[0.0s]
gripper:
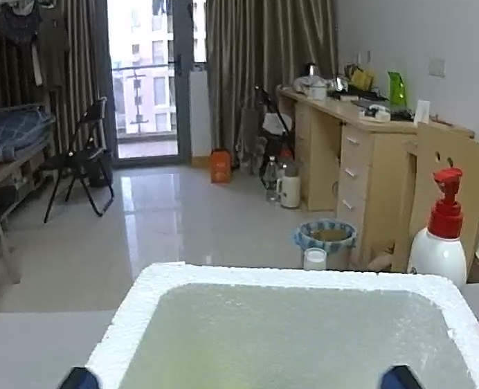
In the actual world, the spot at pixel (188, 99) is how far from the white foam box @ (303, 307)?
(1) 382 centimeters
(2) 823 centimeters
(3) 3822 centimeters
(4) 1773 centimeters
1
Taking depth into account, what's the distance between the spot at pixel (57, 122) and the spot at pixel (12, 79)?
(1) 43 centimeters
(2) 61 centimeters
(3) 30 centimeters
2
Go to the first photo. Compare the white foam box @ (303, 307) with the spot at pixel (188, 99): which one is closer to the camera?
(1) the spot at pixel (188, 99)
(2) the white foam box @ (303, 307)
2
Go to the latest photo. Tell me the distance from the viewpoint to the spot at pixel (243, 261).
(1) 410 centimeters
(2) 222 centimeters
2
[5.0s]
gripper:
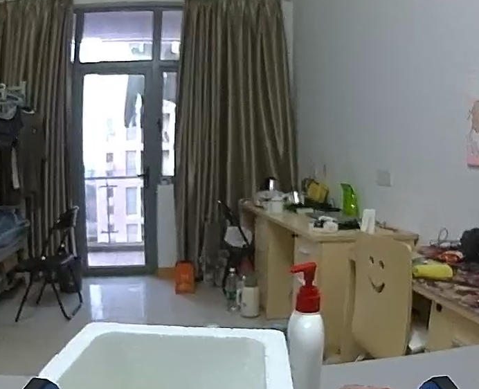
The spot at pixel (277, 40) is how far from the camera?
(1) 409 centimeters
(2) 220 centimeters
1
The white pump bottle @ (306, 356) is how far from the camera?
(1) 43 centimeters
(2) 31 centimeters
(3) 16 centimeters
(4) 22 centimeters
1
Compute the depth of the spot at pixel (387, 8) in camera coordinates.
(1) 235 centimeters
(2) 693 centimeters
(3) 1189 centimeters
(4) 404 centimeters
1
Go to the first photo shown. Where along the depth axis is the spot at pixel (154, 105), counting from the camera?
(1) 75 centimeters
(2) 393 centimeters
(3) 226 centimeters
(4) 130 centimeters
2
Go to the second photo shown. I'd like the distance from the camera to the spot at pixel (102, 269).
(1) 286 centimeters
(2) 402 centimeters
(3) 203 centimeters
2
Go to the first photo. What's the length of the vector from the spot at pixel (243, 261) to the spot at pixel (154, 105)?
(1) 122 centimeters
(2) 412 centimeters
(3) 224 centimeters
3
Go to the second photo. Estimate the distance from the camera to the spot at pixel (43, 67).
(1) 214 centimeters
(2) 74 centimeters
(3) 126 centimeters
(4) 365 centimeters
4
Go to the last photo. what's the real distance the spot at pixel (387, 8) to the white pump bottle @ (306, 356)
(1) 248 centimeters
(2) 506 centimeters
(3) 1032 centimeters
1
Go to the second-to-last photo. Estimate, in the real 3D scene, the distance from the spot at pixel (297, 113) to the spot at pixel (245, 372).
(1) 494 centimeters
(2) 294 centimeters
2
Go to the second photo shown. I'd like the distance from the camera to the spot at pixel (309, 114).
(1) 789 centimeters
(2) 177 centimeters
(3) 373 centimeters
3
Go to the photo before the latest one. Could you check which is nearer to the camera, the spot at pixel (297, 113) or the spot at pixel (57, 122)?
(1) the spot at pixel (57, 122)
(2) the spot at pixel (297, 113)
2
